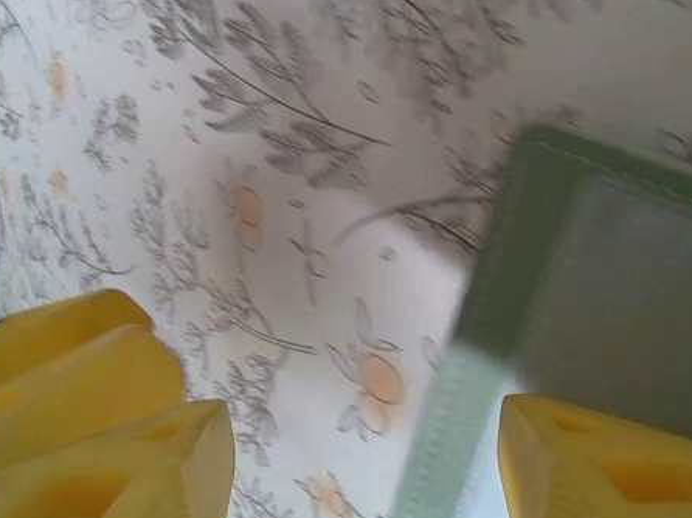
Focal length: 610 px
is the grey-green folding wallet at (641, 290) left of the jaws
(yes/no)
No.
